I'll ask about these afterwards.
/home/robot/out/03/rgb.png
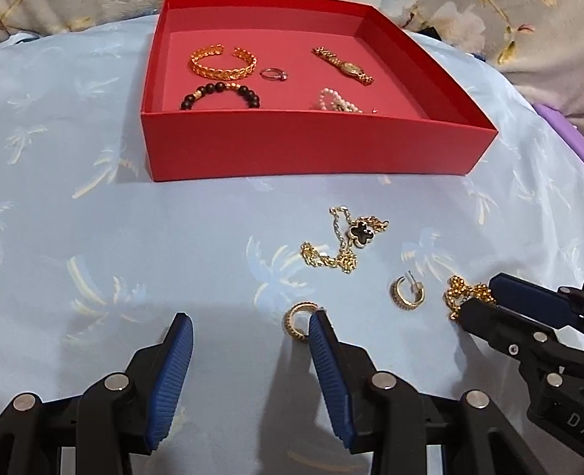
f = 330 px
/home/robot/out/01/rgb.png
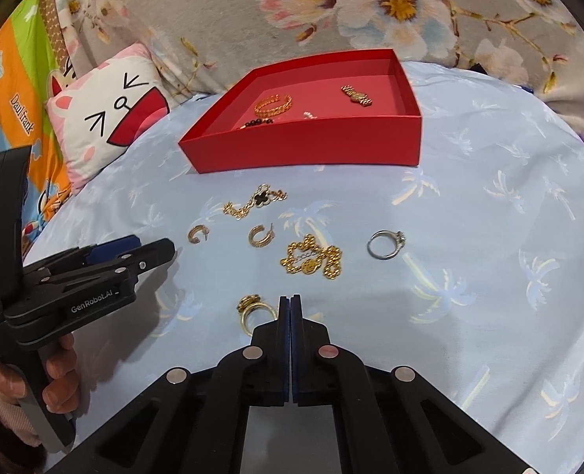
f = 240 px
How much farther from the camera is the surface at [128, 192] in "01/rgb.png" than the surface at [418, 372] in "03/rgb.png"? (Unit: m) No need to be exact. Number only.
0.18

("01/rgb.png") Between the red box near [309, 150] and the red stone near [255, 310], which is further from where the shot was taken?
red box

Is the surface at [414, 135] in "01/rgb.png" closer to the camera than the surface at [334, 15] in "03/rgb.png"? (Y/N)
Y

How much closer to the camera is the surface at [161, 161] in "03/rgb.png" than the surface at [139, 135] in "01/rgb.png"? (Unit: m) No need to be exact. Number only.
0.32

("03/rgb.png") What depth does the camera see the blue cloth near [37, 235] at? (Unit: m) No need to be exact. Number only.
0.13

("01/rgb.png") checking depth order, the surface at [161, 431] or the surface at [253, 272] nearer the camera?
surface at [161, 431]

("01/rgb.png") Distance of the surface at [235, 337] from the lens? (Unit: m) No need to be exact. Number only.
0.13

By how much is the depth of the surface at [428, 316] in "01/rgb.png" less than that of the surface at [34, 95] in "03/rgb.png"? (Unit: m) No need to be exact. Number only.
0.11

